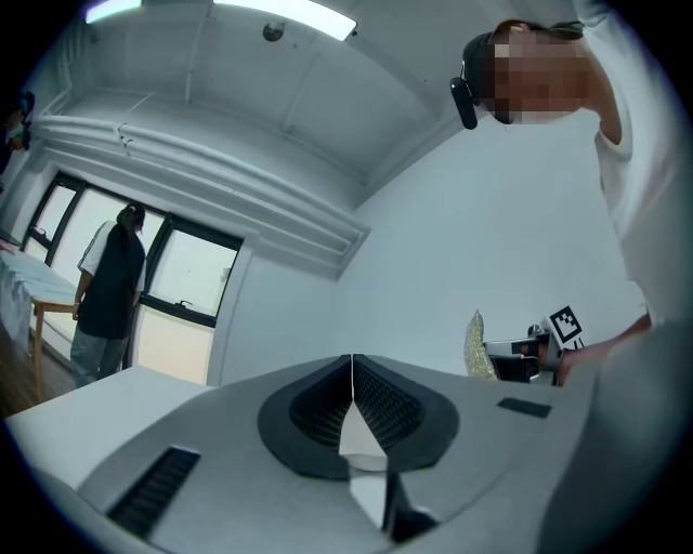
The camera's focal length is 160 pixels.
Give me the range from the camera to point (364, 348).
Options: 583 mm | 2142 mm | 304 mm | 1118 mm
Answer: 1118 mm
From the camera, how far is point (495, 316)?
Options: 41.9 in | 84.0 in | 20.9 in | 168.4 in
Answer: 20.9 in
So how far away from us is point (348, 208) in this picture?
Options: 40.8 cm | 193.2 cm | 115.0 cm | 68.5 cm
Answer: 193.2 cm
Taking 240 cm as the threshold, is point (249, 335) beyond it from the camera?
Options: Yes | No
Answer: No
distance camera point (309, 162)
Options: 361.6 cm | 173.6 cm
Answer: 173.6 cm
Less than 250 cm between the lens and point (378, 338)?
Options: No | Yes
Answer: Yes
